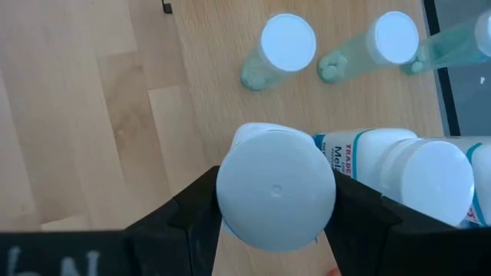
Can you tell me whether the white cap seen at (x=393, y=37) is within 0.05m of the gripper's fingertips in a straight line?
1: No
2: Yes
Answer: 1
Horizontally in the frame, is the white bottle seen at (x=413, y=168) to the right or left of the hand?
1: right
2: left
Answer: 1
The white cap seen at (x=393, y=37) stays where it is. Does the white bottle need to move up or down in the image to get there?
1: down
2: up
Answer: 2
